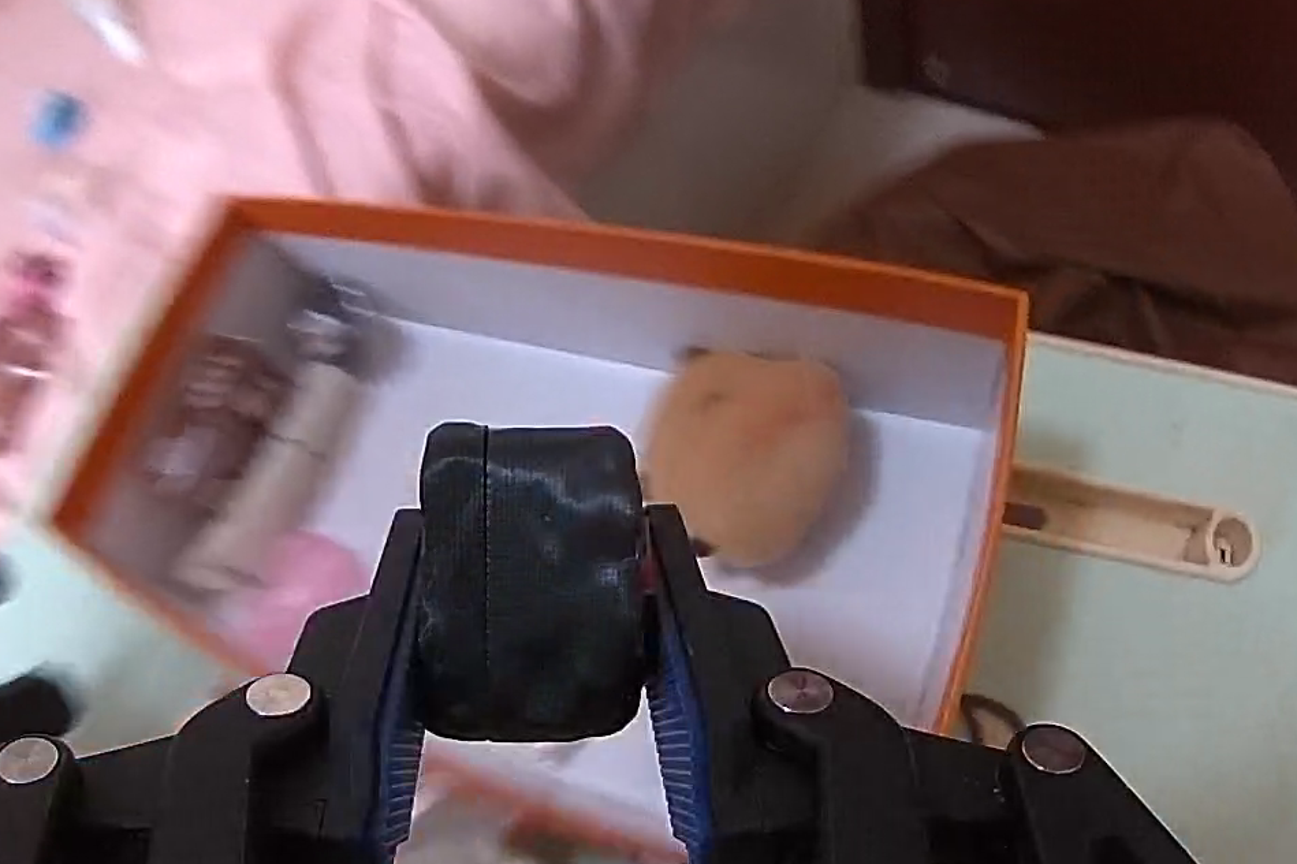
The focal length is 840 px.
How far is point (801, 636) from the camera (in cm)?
19.4
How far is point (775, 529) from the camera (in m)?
0.194
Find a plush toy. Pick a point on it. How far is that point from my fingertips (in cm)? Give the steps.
Where the fingertips would meet: pixel (545, 548), depth ≈ 12.9 cm
Plush toy: pixel (742, 432), depth ≈ 19.8 cm
Forward = object depth − fingertip depth = 19.8 − 12.9 = 6.9 cm
Right of the fingertips ≈ 4.8 cm
Down from the fingertips ≈ -0.9 cm
Straight-line distance = √(forward² + right² + down²) = √(6.9² + 4.8² + (-0.9)²) = 8.5 cm
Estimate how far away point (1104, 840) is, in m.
0.053
